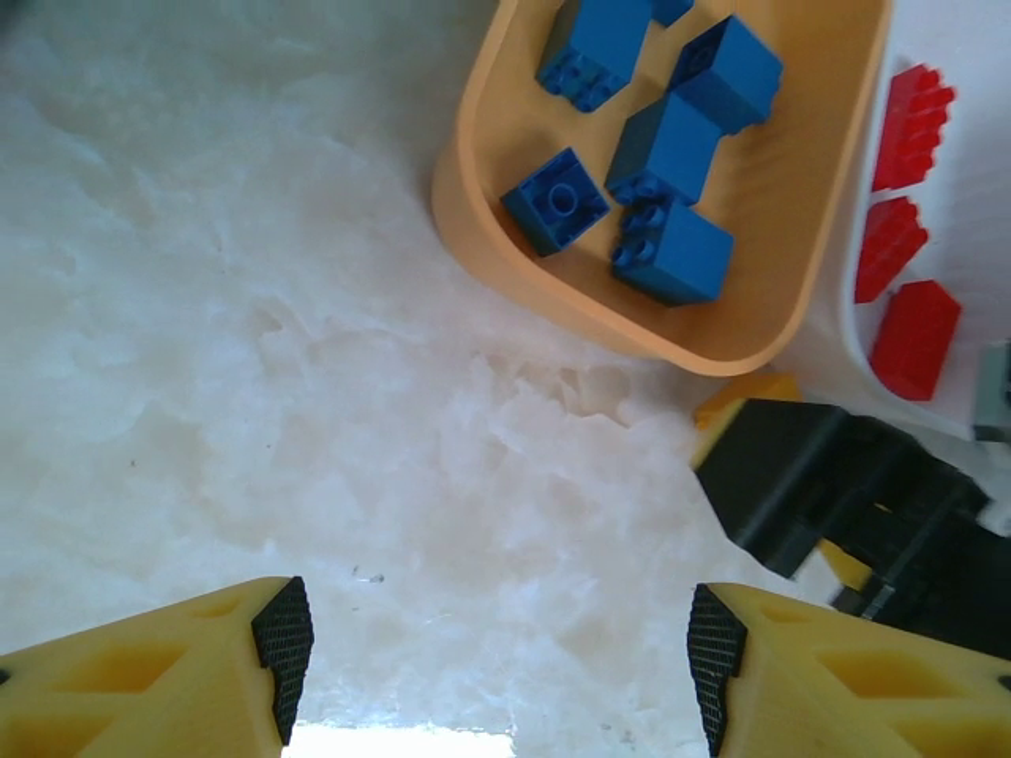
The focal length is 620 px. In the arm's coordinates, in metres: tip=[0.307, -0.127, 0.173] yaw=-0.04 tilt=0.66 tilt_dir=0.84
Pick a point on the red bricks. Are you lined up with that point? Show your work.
Red bricks: at (901, 237)
Going straight down, the gripper lands at: (313, 485)
Gap right in the image: about 0.315 m
Gap up in the image: about 0.128 m
Image right, in the arm's axes = (cos(yaw), sin(yaw)) = (cos(-0.04), sin(-0.04)) = (0.999, -0.040)
Image up, in the arm's axes = (-sin(yaw), cos(yaw)) = (0.040, 0.999)
Move = gap right * image right + gap up * image up = 0.315 * (0.999, -0.040) + 0.128 * (0.040, 0.999) = (0.320, 0.115) m
New position = tip + move = (0.307, -0.127) + (0.320, 0.115) = (0.627, -0.012) m
Distance to move = sqrt(0.320^2 + 0.115^2) = 0.340 m
Lined up (within 0.02 m)? 0.340 >= 0.02, so no
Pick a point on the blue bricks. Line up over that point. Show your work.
Blue bricks: at (664, 158)
Going straight down, the gripper lands at: (313, 485)
Gap right in the image: about 0.138 m
Gap up in the image: about 0.138 m
Image right, in the arm's axes = (cos(yaw), sin(yaw)) = (cos(-0.04), sin(-0.04)) = (0.999, -0.040)
Image up, in the arm's axes = (-sin(yaw), cos(yaw)) = (0.040, 0.999)
Move = gap right * image right + gap up * image up = 0.138 * (0.999, -0.040) + 0.138 * (0.040, 0.999) = (0.143, 0.132) m
New position = tip + move = (0.307, -0.127) + (0.143, 0.132) = (0.450, 0.005) m
Distance to move = sqrt(0.143^2 + 0.132^2) = 0.195 m
Lined up before moving (within 0.02 m)? 0.195 >= 0.02, so no
